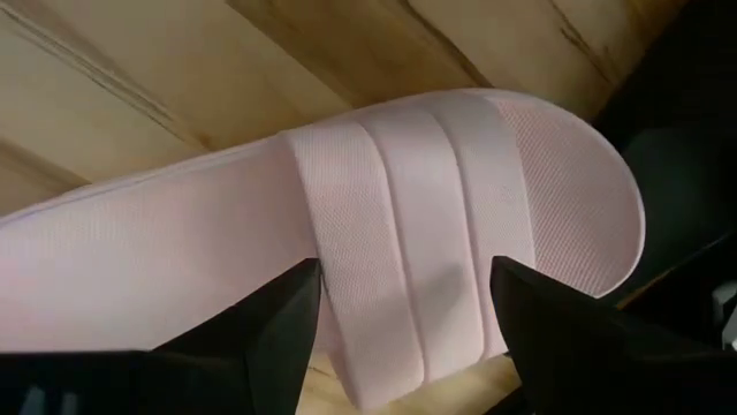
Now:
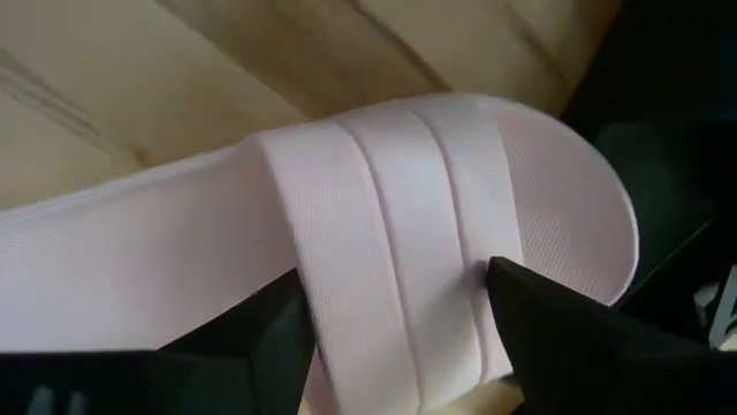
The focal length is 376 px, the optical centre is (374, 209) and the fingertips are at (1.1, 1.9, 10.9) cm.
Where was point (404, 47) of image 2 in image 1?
[443, 39]
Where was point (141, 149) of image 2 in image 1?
[204, 134]
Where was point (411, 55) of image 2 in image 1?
[449, 47]
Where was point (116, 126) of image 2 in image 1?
[185, 112]
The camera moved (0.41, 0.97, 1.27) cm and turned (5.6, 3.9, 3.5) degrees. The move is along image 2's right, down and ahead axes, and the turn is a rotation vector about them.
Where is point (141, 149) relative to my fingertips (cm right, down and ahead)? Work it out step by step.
Match in image 1: (204, 134)
Lens distortion: small
Without the rotation = (204, 134) rotated by (-5.6, -3.9, -3.5) degrees = (171, 181)
Disparity in y = 181 - 149 = 32 px
Pixels from centre = 181 - 209 = -28 px
Depth = (focal length * move down - pixels from centre * move ahead) / disparity = (376 * 0.97 - (-28) * 1.27) / 32 = (364.72 - (-35.56)) / 32 = 400.28 / 32 = 12.5 cm
Right of the camera: about -7.9 cm
Down from the camera: about -2.0 cm
From the fingertips = (right, down, depth) - fingertips = (-7.9, -2.0, 12.5) - (1.1, 1.9, 10.9) = (-9.0, -3.9, 1.6) cm
Between the fingers? no
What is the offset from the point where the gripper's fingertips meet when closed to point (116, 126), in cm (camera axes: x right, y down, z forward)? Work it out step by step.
Match in image 1: (185, 112)
Lens distortion: small
Without the rotation = (185, 112) rotated by (-5.6, -3.9, -3.5) degrees = (151, 160)
Disparity in x = 151 - 116 = 35 px
Pixels from centre = 151 - 374 = -223 px
Depth = (focal length * move right - pixels from centre * move ahead) / disparity = (376 * 0.41 - (-223) * 1.27) / 35 = (154.16 - (-283.21)) / 35 = 437.37 / 35 = 12.5 cm
Right of the camera = (x - centre x) * depth / focal length = (116 - 374) * 12.5 / 376 = -8.6 cm
Down from the camera = (y - centre y) * depth / focal length = (126 - 209) * 12.5 / 376 = -2.8 cm
From the fingertips = (right, down, depth) - fingertips = (-8.6, -2.8, 12.5) - (1.1, 1.9, 10.9) = (-9.7, -4.7, 1.6) cm
Between the fingers? no
